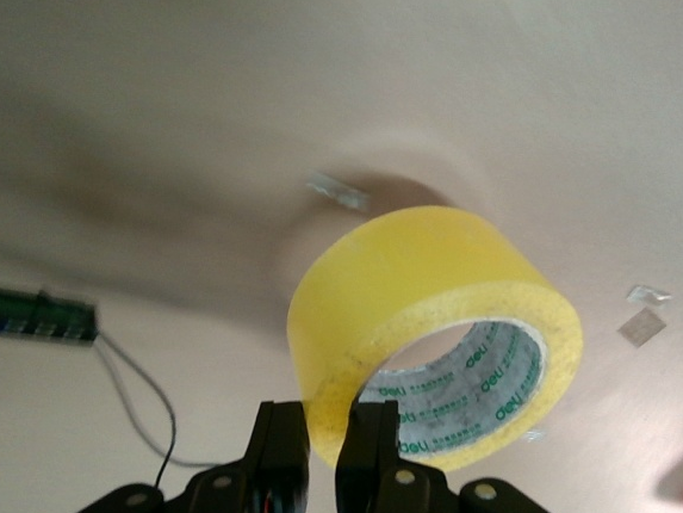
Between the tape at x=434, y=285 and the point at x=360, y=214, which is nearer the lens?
the tape at x=434, y=285
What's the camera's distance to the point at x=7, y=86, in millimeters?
I'd estimate 179mm.
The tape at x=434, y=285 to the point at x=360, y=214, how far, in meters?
Roughly 0.100m.
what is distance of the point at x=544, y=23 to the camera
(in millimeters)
191mm or so.
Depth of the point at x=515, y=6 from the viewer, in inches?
The point at x=515, y=6 sits about 7.3in away.
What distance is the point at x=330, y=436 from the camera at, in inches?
Looks like 5.8in.
